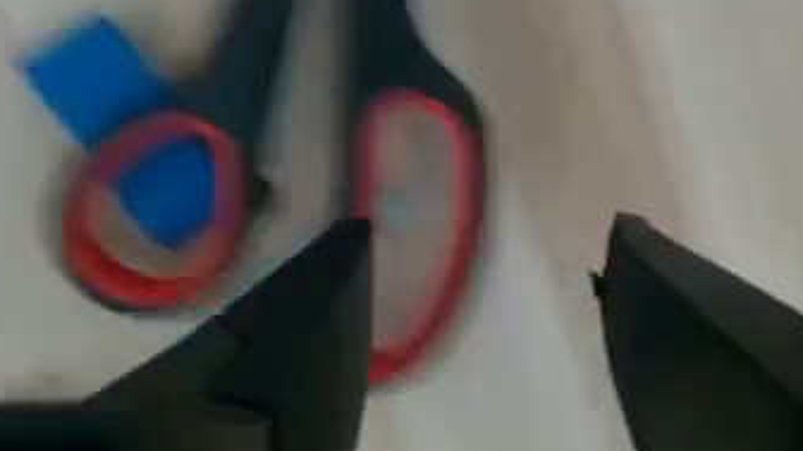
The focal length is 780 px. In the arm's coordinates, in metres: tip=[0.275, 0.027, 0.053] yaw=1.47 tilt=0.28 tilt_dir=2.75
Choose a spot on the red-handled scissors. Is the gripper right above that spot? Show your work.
Red-handled scissors: at (407, 175)
Spot straight below the gripper: (443, 180)
Offset right in the picture ≈ -0.007 m
Offset up in the picture ≈ 0.000 m
Picture right, in the arm's axes = (cos(yaw), sin(yaw)) = (cos(1.47), sin(1.47)) = (0.101, 0.995)
Picture up, in the arm's axes = (-sin(yaw), cos(yaw)) = (-0.995, 0.101)
Move = offset right × picture right + offset up × picture up = -0.007 × (0.101, 0.995) + 0.000 × (-0.995, 0.101) = (-0.001, -0.007) m
Goal = tip + move = (0.275, 0.027) + (-0.001, -0.007) = (0.274, 0.020) m
Length of the move = √((-0.001)² + (-0.007)²) = 0.007 m
Lined up (within 0.02 m)? 0.007 < 0.02, so yes
